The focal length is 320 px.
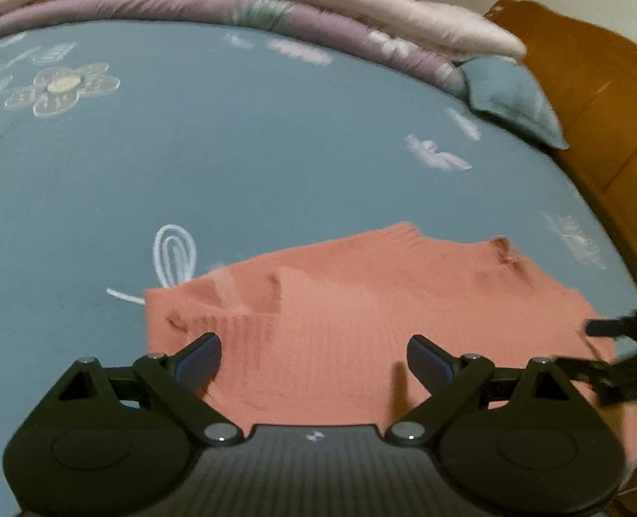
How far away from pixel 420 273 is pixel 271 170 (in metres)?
0.150

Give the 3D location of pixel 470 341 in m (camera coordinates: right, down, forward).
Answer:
(0.103, 0.056, 0.194)

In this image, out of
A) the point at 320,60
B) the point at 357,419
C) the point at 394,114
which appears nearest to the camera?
the point at 357,419

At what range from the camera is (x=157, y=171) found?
8.74 inches

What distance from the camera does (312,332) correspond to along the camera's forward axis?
6.35 inches

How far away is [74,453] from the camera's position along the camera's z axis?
0.040 m

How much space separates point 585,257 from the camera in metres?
0.444

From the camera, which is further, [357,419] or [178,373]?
[357,419]

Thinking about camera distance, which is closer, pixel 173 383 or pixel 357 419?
pixel 173 383

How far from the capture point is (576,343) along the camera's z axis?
0.241m

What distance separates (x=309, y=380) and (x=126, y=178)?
0.641ft

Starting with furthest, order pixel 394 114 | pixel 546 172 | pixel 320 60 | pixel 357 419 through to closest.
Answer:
1. pixel 546 172
2. pixel 320 60
3. pixel 394 114
4. pixel 357 419

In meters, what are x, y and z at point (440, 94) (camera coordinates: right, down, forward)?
(0.326, -0.440, 0.727)

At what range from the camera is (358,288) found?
19.8cm

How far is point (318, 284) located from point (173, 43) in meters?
0.526

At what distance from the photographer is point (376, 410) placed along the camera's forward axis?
0.463ft

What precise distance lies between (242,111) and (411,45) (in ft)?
2.153

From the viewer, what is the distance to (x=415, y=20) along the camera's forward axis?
64.3cm

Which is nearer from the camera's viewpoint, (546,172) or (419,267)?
(419,267)

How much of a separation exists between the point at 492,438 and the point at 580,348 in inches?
12.12

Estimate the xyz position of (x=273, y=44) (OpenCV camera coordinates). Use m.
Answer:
(-0.092, -0.446, 0.550)

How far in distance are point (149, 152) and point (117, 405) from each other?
0.764 feet

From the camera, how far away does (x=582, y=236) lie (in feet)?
1.660
